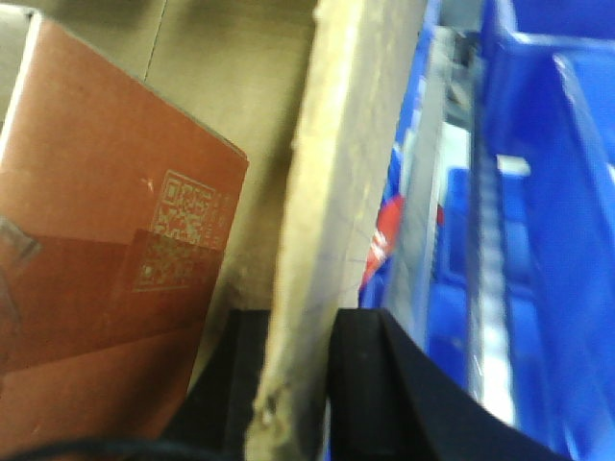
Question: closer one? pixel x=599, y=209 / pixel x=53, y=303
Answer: Pixel x=53, y=303.

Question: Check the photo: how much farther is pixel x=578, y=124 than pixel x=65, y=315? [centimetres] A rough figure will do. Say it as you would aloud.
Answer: Twenty-eight centimetres.

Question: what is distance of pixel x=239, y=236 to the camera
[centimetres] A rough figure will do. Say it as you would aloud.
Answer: Twenty-eight centimetres.

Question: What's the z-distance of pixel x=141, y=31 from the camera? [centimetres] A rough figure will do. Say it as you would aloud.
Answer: Thirty-one centimetres.

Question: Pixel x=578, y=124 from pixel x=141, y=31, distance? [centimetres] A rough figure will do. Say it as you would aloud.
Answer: Thirty-eight centimetres.

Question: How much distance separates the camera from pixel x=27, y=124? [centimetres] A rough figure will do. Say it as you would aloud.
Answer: Thirteen centimetres.

